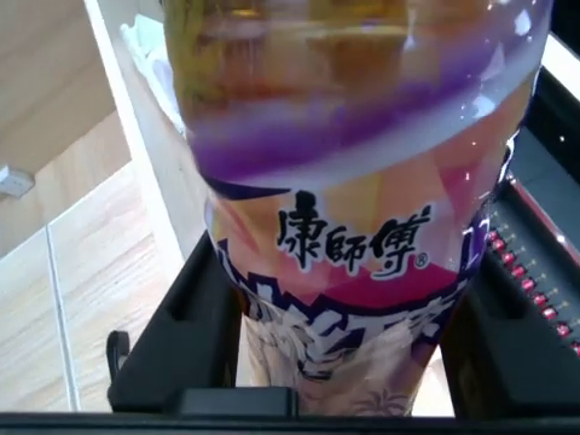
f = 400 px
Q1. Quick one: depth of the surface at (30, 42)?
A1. 102.3 centimeters.

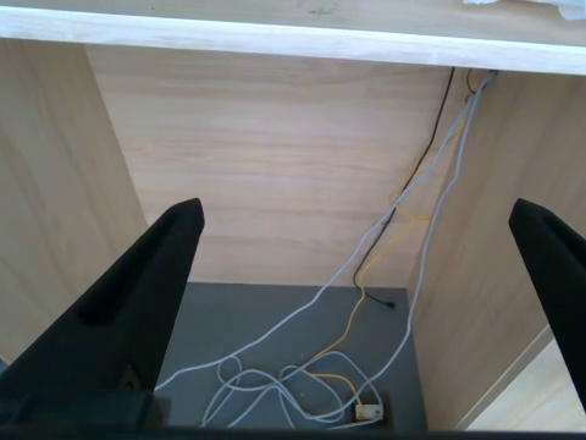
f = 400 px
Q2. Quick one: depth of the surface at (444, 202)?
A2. 91.2 centimeters.

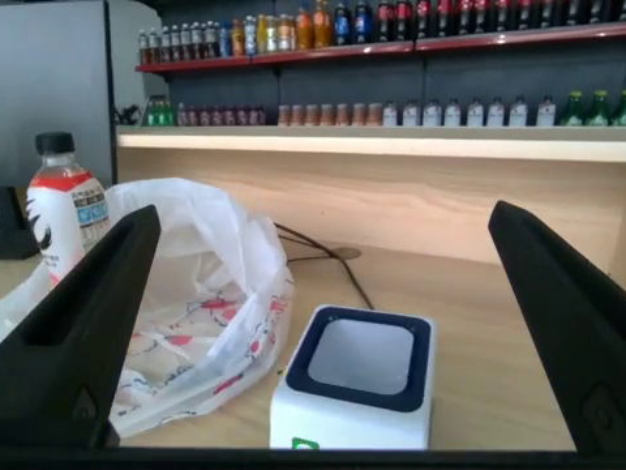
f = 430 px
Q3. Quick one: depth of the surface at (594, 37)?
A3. 144.2 centimeters.

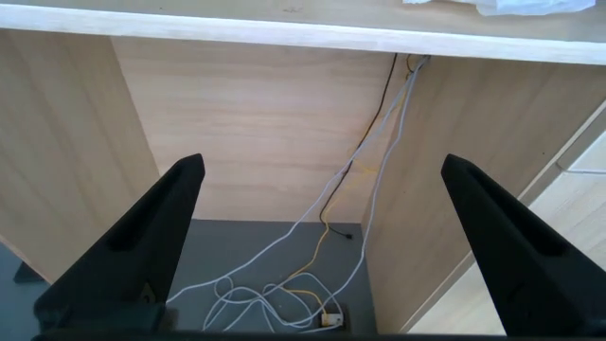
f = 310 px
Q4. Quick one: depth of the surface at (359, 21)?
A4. 24.5 centimeters.

